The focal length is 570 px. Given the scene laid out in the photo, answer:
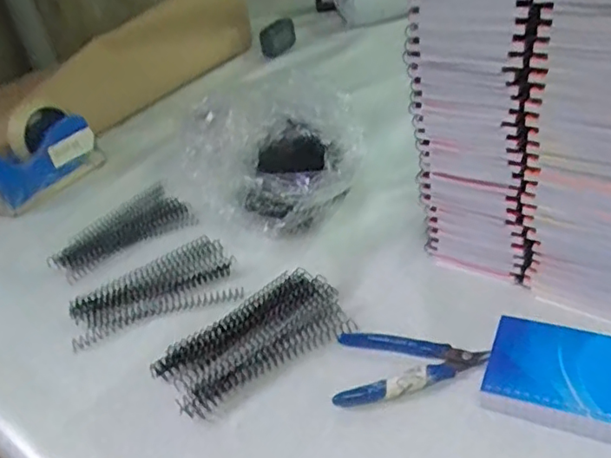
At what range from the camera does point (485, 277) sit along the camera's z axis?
54.0cm

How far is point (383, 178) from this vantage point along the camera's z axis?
725 mm

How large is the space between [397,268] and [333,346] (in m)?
0.127

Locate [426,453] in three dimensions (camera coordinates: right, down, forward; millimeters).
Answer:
(84, 155, 396)

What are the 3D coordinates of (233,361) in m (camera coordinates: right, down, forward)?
(-0.060, 0.110, 0.477)

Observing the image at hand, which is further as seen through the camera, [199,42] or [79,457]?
[199,42]

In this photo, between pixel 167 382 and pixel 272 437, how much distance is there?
0.350ft

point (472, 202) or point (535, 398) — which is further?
point (472, 202)

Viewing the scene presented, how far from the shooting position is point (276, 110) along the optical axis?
0.695 metres

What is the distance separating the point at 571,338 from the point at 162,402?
0.320 metres

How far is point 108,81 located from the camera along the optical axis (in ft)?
3.119

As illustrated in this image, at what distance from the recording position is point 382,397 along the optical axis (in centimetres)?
43.1

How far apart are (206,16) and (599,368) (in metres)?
0.974

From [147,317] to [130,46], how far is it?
2.035ft

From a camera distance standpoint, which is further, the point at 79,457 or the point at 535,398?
the point at 79,457

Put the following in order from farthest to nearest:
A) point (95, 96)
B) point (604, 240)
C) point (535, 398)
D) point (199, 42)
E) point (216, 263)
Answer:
point (199, 42) > point (95, 96) > point (216, 263) > point (604, 240) > point (535, 398)

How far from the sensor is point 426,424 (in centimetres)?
41.3

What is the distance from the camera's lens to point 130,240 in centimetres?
65.8

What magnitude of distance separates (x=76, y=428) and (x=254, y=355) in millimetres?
152

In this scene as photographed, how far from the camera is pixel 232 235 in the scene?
602 mm

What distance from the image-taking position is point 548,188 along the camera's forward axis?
440 mm

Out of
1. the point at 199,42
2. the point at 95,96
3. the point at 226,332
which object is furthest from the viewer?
the point at 199,42

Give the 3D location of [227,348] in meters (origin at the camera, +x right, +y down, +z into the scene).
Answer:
(-0.067, 0.102, 0.491)
